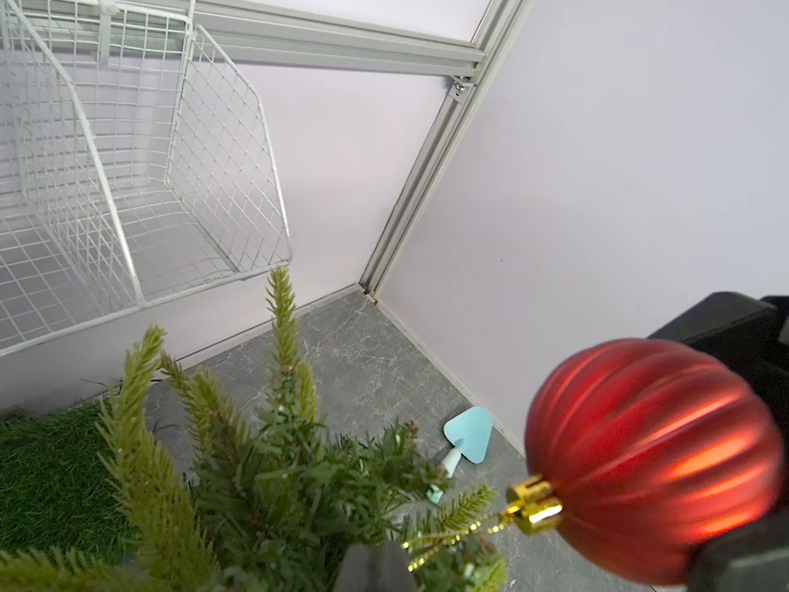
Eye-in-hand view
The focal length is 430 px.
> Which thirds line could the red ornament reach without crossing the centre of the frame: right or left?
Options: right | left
right
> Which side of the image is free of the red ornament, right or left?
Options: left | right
left
